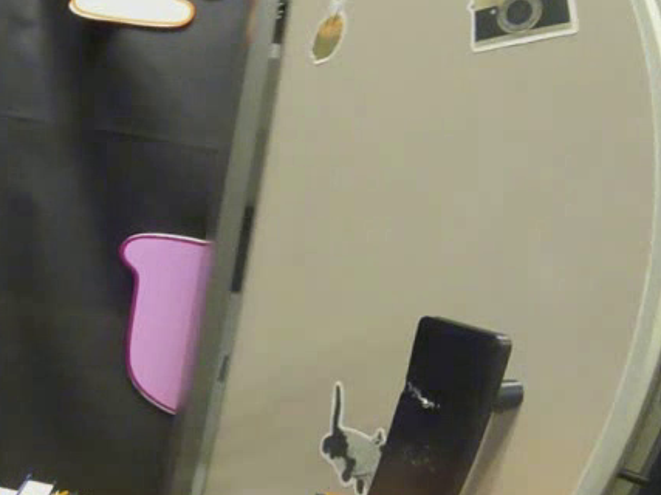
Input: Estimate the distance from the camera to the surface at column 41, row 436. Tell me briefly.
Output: Roughly 57cm.
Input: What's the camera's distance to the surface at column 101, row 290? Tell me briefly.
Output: Somewhere near 60cm.
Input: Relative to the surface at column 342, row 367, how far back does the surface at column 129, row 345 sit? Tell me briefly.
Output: Looks like 40cm.
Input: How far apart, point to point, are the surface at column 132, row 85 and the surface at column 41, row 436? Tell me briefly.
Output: Around 58cm.
